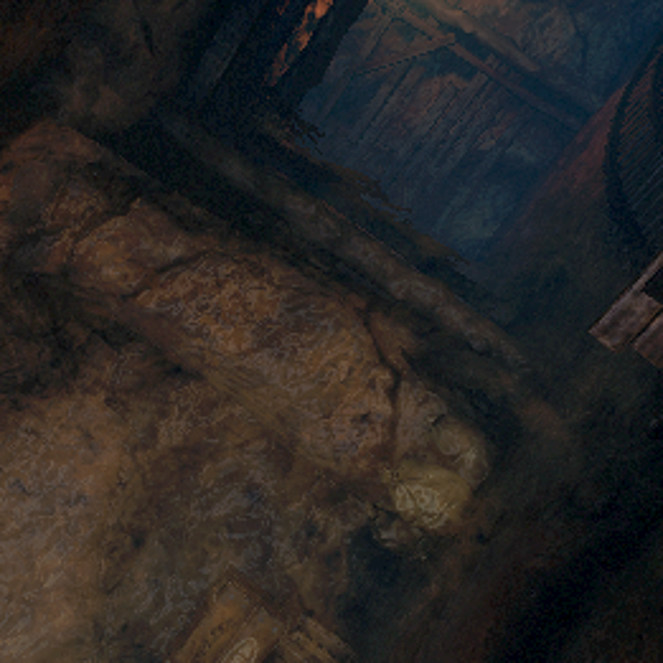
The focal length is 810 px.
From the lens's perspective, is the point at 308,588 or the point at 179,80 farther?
the point at 308,588

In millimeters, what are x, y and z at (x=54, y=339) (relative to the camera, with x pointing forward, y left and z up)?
(7789, 2796, -74)

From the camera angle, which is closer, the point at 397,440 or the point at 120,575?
the point at 397,440

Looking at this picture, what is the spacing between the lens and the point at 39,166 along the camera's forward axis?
7.10m

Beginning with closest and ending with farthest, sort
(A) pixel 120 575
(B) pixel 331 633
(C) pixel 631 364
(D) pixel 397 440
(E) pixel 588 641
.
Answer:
(E) pixel 588 641, (C) pixel 631 364, (B) pixel 331 633, (D) pixel 397 440, (A) pixel 120 575

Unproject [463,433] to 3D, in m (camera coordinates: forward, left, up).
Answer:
(7.32, -1.05, -0.86)

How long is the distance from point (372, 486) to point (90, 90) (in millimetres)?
4430

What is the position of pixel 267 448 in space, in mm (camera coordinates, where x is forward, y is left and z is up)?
(8449, 709, -1200)

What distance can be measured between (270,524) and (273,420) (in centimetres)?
147

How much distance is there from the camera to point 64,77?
6.86m

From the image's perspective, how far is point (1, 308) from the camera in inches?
291

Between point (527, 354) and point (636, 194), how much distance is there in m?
2.42

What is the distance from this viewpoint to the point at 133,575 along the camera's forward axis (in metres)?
8.42

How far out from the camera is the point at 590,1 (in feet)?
51.8

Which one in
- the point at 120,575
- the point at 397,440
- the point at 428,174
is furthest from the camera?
the point at 428,174

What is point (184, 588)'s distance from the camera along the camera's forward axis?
27.5 feet

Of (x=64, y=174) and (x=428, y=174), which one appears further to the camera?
(x=428, y=174)

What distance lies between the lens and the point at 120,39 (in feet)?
22.6

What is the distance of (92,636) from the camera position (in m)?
8.11

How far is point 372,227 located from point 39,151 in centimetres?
462

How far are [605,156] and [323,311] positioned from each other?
17.7 feet

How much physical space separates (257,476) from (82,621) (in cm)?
234

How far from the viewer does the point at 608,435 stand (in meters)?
5.79
